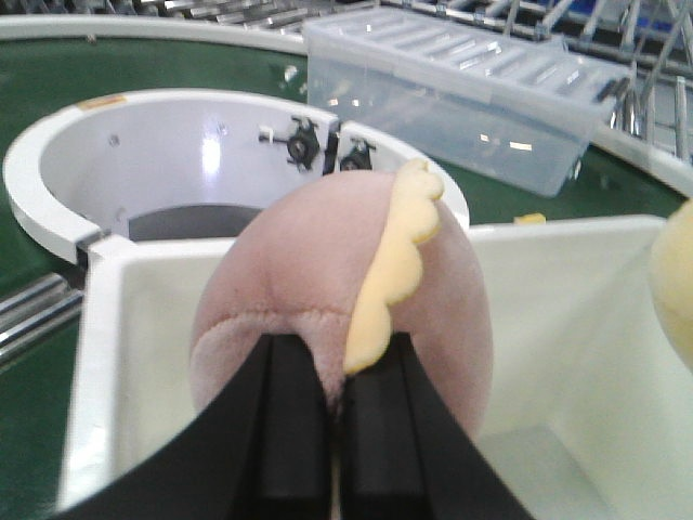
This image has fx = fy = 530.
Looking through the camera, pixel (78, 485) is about 172 millimetres away.
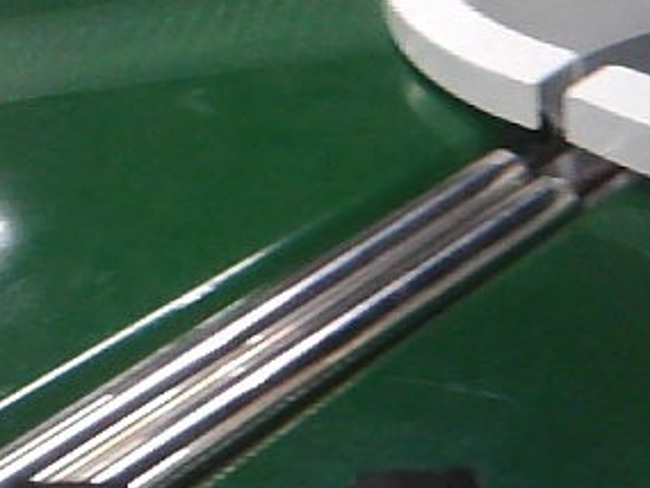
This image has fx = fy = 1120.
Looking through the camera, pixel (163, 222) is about 670 millimetres away.
